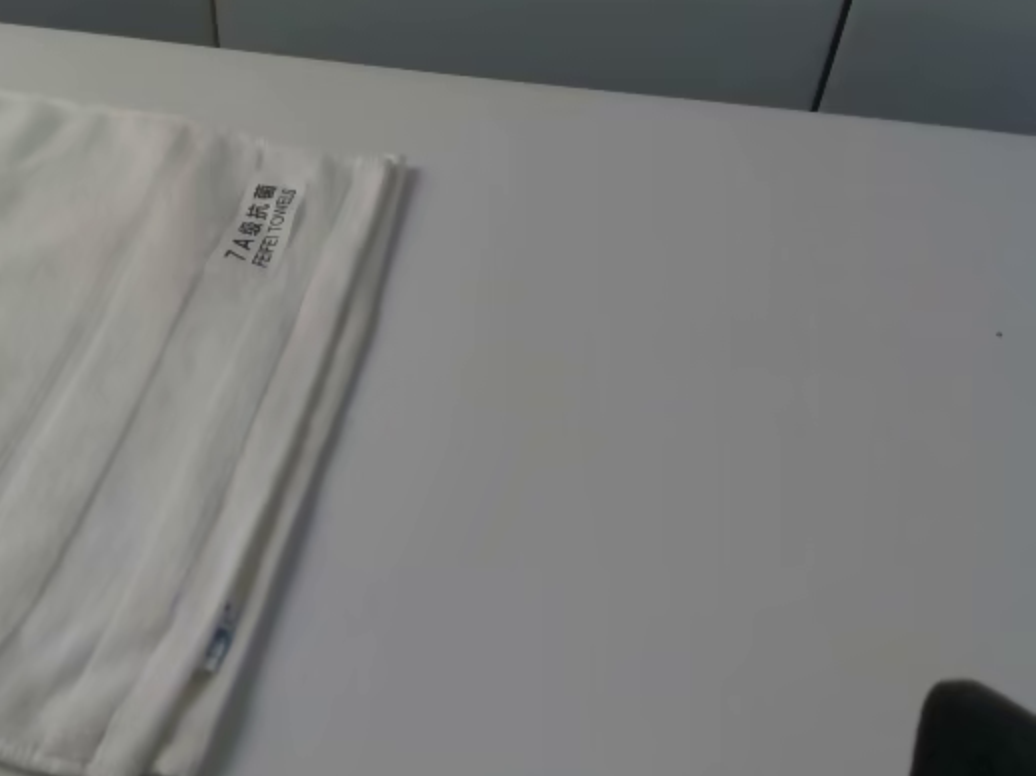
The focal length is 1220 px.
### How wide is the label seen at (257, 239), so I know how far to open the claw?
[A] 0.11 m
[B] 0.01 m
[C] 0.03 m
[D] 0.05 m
C

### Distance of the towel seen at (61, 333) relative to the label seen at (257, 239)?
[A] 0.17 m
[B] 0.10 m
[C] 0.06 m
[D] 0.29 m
B

